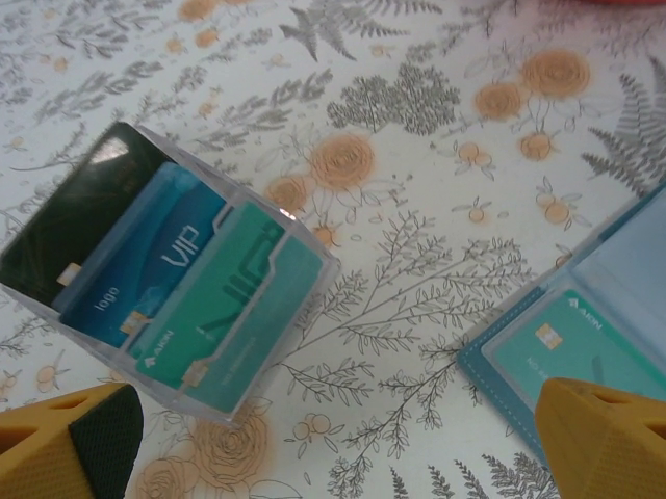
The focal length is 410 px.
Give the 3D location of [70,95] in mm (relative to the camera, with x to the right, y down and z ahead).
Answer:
(-204, -122, 321)

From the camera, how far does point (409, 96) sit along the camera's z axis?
0.885ft

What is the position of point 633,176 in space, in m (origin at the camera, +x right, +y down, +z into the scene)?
(0.171, -0.041, 0.227)

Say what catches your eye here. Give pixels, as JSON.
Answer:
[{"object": "clear case", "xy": [167, 271]}]

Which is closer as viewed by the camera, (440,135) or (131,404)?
(131,404)

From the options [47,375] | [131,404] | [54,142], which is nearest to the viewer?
[131,404]

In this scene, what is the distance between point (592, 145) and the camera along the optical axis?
23.7 cm

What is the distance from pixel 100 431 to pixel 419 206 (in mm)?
198

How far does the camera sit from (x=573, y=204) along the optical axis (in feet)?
0.743

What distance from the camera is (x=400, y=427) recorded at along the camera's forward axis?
0.200 m

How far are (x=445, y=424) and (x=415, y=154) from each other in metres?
0.155

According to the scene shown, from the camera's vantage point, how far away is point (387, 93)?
0.897ft

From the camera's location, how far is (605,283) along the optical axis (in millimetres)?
202

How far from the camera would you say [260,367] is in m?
0.213

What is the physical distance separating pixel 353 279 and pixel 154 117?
19.3 centimetres

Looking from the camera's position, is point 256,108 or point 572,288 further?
point 256,108

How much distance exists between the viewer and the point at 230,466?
0.206 meters

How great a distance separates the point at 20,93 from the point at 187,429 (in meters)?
0.307
